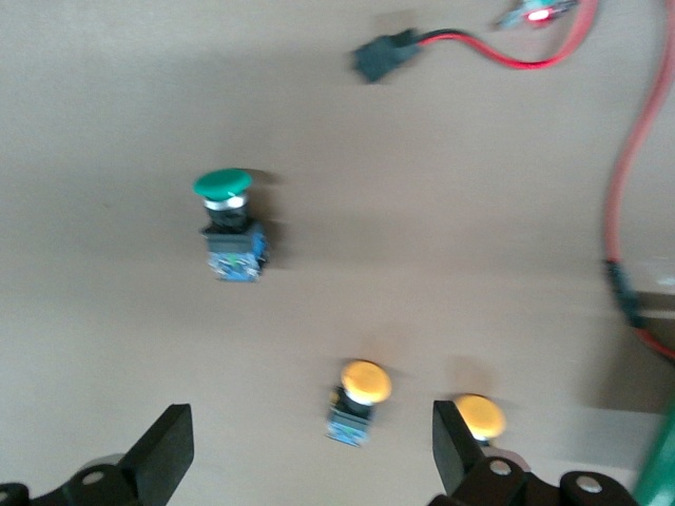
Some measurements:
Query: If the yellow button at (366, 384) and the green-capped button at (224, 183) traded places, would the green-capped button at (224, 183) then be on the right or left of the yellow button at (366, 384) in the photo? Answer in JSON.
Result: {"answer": "right"}
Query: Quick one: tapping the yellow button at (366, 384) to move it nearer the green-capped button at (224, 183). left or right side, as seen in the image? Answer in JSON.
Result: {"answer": "right"}
